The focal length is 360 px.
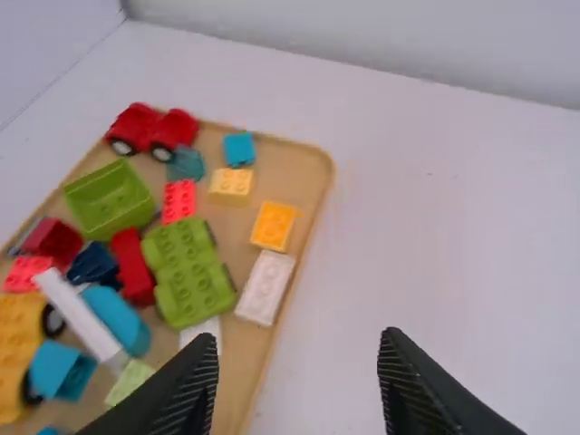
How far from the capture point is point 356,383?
0.275m

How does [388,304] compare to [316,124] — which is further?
[316,124]

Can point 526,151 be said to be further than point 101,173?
Yes

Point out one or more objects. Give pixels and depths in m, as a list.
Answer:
- tan tray [318, 173]: 0.388 m

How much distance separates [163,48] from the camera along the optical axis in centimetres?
52.6

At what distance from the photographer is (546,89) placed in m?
0.478

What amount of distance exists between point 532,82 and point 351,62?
0.251 metres

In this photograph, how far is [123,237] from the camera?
0.304 metres

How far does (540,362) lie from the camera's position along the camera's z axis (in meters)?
0.285

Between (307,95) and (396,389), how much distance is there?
0.439 meters

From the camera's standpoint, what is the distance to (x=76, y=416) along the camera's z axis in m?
0.257

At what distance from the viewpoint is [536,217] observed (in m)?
0.365

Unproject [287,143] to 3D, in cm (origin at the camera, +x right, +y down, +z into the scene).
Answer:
(-1.2, -8.8, 40.5)

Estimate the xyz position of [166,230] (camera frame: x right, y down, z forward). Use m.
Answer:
(-0.117, 0.009, 0.314)

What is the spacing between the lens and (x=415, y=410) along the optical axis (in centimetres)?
7.0

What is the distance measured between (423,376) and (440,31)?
0.511 meters

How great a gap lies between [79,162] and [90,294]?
7.24 inches

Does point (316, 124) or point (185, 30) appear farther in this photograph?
point (185, 30)
